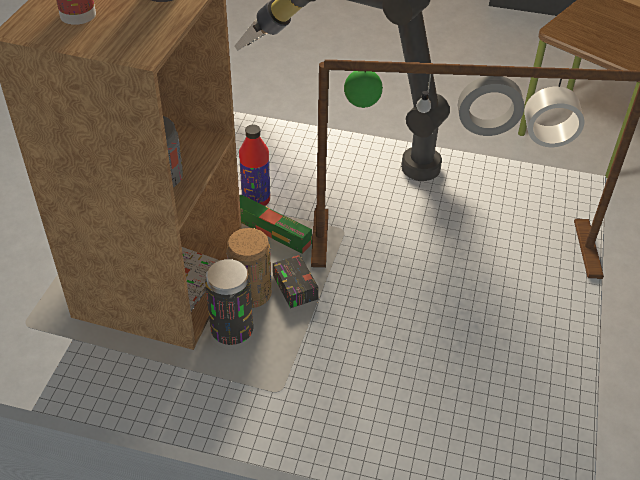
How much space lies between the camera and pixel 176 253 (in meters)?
1.362

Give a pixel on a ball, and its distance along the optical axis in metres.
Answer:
[363, 88], 1.439 metres

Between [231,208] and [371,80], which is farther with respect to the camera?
[231,208]

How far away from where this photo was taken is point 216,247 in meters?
1.707

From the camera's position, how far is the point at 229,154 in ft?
4.988

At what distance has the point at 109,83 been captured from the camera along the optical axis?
1150 millimetres

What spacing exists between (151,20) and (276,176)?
0.710 metres

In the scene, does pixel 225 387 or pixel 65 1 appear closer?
pixel 65 1

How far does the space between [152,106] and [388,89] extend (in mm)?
2512

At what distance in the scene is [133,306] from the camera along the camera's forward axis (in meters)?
1.501

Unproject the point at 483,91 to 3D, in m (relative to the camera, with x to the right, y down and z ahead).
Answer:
(0.275, -0.249, 1.437)

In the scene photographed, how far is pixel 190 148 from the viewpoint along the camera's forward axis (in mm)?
1463

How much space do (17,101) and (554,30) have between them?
2.300 meters

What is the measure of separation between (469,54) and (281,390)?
8.614 ft

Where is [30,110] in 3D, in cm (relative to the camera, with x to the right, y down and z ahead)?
(-41.7, -18.7, 123.2)

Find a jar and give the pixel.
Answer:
(254, 260)

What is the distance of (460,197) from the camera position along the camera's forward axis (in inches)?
72.32

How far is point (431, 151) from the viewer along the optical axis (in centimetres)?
183.6

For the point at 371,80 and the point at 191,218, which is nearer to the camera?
the point at 371,80
